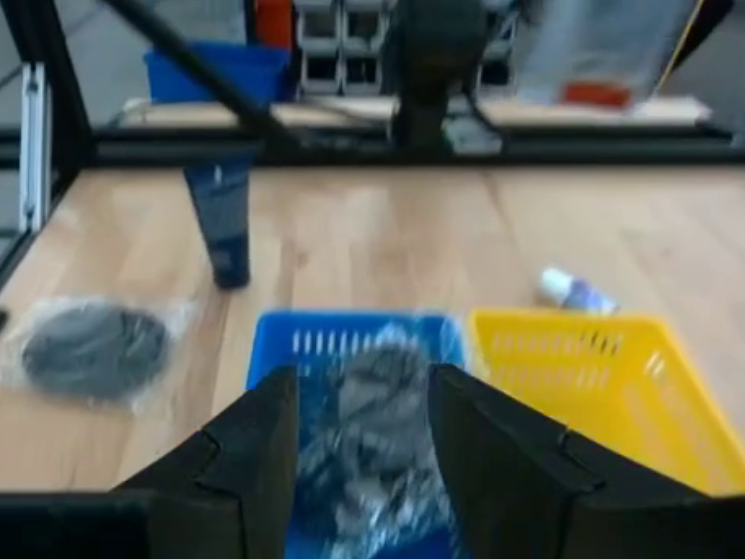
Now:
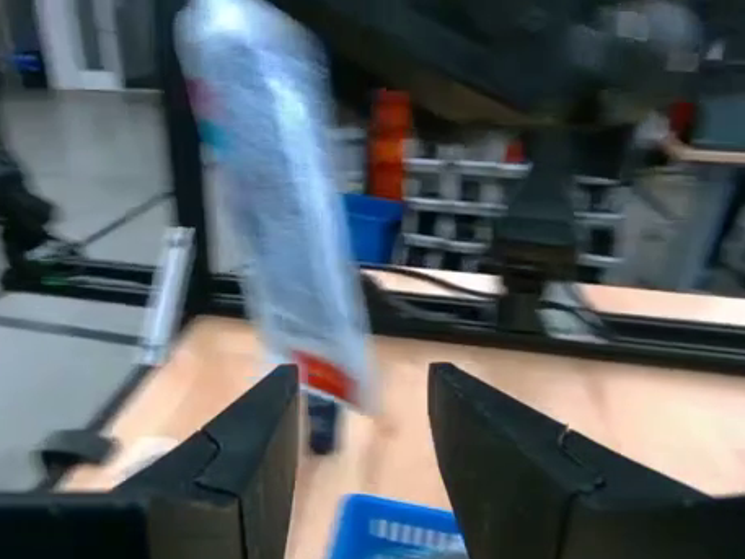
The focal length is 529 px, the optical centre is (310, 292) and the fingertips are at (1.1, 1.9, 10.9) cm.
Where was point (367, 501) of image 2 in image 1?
[285, 314]
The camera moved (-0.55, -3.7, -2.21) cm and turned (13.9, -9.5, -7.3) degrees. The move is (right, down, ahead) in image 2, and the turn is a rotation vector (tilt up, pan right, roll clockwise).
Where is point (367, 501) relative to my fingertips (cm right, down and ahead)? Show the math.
Same point in image 1: (285, 314)
Lens distortion: small
With the camera's turn undone = (285, 314) rotated by (-13.9, 9.5, 7.3) degrees = (363, 449)
Disparity in y = 449 - 501 = -52 px
Pixels from centre = 449 - 292 = 157 px
Depth = (focal length * move down - pixels from centre * move ahead) / disparity = (529 * (-3.7) - 157 * (-2.21)) / (-52) = (-1957.3 - (-346.97)) / (-52) = -1610.33 / (-52) = 31.0 cm
Right of the camera = (x - centre x) * depth / focal length = (367 - 310) * 31.0 / 529 = 3.3 cm
Down from the camera = (y - centre y) * depth / focal length = (501 - 292) * 31.0 / 529 = 12.2 cm
From the fingertips = (right, down, depth) - fingertips = (3.3, 12.2, 31.0) - (1.1, 1.9, 10.9) = (2.2, 10.3, 20.1) cm
If I closed now, would that point be between the fingertips? no
